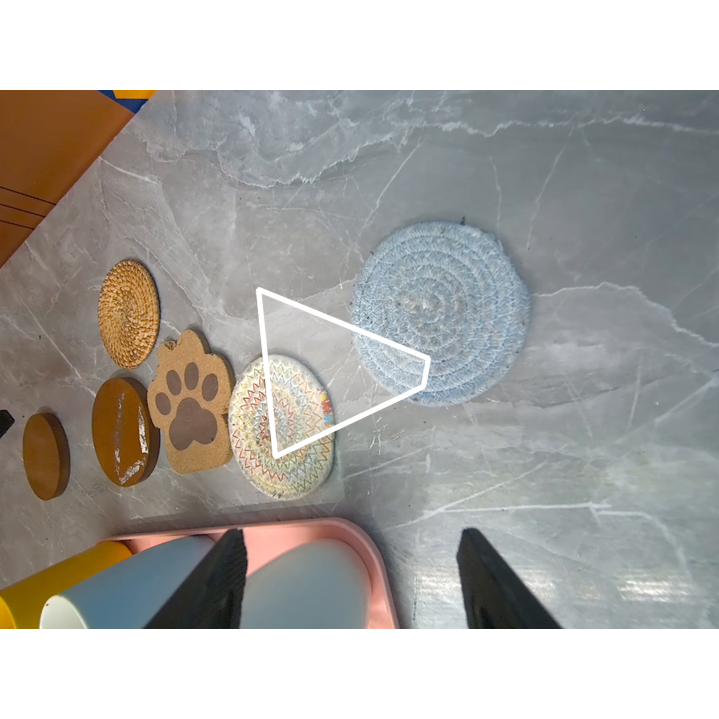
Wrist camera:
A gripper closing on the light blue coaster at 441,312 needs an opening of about 4.2 in.
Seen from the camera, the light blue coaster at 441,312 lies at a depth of 7.7 in.
